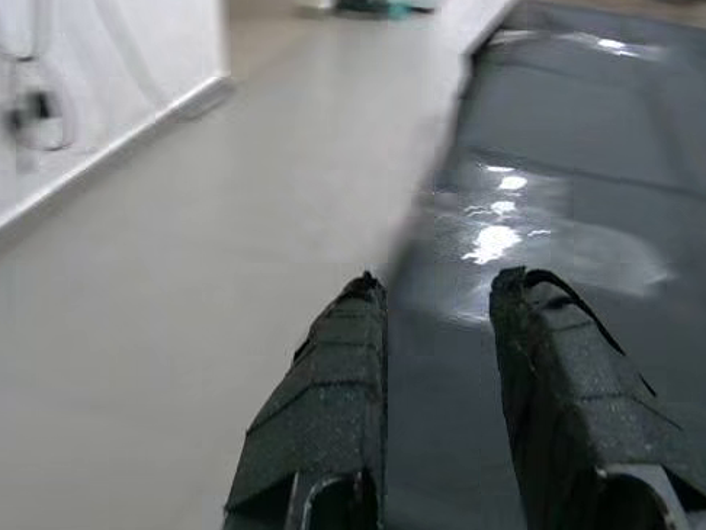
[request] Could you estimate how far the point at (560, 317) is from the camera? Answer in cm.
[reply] 7.8 cm.
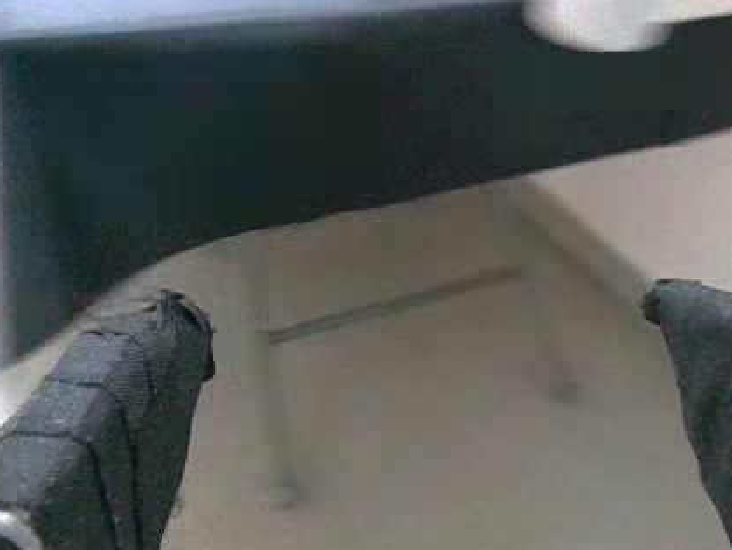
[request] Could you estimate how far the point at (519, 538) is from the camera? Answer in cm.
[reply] 89.4 cm.
